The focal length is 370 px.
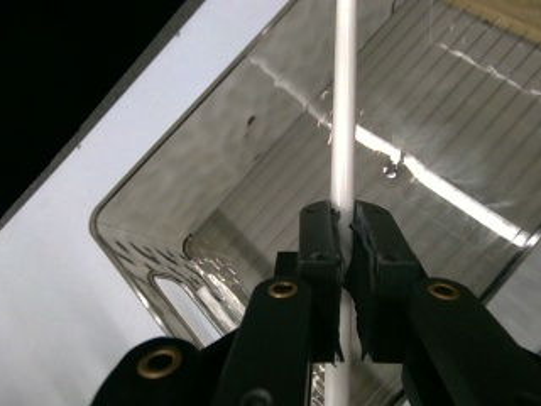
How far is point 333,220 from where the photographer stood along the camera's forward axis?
0.325 ft

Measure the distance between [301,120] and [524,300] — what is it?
166 mm

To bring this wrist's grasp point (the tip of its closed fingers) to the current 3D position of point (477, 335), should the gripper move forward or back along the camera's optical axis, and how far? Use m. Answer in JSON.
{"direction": "back", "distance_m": 0.057}

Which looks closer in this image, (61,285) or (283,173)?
(283,173)

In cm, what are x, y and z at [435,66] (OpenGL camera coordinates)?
(10.4, 8.6, -22.2)

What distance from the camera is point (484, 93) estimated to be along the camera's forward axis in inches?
8.12

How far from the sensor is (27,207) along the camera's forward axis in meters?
0.33

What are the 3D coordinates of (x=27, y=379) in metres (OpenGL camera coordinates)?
(-0.171, -0.125, -0.276)

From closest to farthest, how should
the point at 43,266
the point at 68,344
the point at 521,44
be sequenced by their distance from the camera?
the point at 521,44 → the point at 68,344 → the point at 43,266

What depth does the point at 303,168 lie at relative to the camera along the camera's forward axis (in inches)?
9.36

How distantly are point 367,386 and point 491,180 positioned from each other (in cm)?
13.0

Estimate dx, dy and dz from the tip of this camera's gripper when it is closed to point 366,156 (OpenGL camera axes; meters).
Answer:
(0.040, 0.035, -0.112)

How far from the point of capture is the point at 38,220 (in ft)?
1.04

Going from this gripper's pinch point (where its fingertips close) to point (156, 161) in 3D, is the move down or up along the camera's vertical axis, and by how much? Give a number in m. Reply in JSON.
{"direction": "up", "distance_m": 0.028}

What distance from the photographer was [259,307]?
6.5 centimetres

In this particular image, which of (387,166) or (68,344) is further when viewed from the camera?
(68,344)

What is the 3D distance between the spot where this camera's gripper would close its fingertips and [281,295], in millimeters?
47

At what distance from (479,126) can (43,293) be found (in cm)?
32.6

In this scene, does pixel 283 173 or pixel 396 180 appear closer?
pixel 396 180

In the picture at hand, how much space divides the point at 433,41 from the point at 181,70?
0.629 ft

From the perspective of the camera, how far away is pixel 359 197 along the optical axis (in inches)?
8.59

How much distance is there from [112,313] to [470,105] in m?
0.27

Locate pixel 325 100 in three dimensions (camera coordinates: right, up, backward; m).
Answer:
(0.037, 0.069, -0.245)

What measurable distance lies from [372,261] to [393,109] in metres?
0.17

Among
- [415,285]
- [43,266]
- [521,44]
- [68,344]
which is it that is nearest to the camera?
[415,285]

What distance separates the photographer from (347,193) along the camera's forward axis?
11.0 cm

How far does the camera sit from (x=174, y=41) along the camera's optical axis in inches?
12.41
